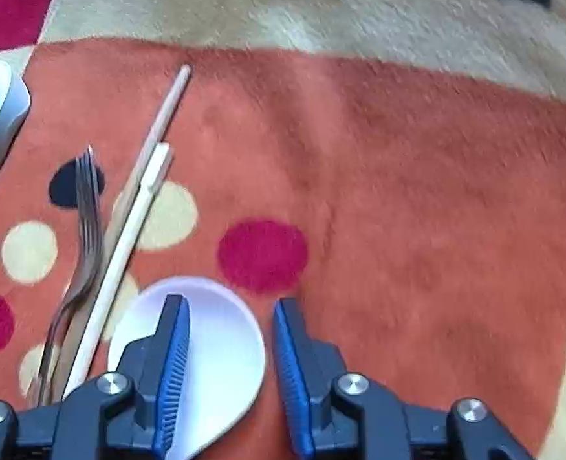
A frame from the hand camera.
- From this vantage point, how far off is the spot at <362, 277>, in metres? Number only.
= 0.129
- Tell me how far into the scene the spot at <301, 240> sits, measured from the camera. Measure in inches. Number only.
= 5.4
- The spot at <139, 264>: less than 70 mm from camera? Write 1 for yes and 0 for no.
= 0
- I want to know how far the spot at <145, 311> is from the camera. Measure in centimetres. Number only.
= 13.4
